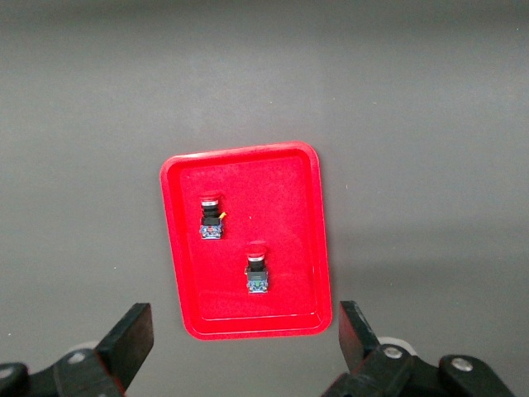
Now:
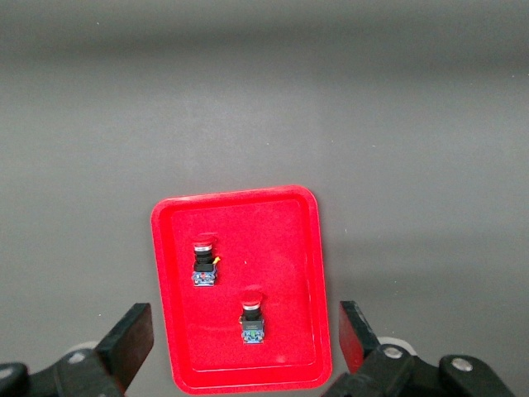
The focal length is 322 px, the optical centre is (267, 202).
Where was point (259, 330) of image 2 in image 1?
[263, 280]
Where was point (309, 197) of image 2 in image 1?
[311, 153]
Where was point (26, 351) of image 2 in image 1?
[50, 301]
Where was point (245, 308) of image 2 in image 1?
[250, 259]
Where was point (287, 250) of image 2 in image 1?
[290, 205]
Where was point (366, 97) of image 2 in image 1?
[368, 53]
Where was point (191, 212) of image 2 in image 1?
[198, 169]
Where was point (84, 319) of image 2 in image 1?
[101, 272]
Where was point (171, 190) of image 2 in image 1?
[179, 149]
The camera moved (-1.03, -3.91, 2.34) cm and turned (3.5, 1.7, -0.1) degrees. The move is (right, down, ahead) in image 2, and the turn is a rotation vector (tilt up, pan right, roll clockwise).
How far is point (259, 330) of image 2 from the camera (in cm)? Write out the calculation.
Match in image 1: (263, 280)
Lens distortion: small
Corrected for the turn = (263, 280) rotated by (-3.5, -1.7, 0.1) degrees = (253, 301)
Disparity in y = 301 − 330 = -29 px
Pixels from centre = 301 − 202 = 99 px
Depth = (focal length × move down − pixels from centre × move ahead) / disparity = (322 × (-3.91) − 99 × 2.34) / (-29) = (-1259.02 − 231.66) / (-29) = -1490.68 / (-29) = 51.4 cm
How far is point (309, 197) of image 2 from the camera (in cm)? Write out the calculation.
Match in image 1: (311, 153)
Lens distortion: small
Corrected for the turn = (311, 153) rotated by (-3.5, -1.7, 0.1) degrees = (301, 173)
Disparity in y = 173 − 197 = -24 px
Pixels from centre = 173 − 202 = -29 px
Depth = (focal length × move down − pixels from centre × move ahead) / disparity = (322 × (-3.91) − (-29) × 2.34) / (-24) = (-1259.02 − (-67.86)) / (-24) = -1191.16 / (-24) = 49.6 cm
